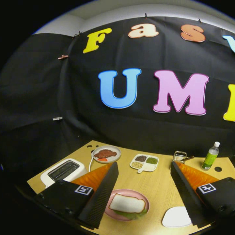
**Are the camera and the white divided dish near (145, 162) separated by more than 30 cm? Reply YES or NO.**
YES

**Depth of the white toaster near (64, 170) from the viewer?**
Around 33.8 cm.

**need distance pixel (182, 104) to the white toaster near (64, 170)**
~72.9 cm

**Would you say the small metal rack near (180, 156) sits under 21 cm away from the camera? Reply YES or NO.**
NO

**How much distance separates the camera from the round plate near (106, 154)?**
That's 69.2 cm.

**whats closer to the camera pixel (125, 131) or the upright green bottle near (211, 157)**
The upright green bottle near (211, 157) is nearer.

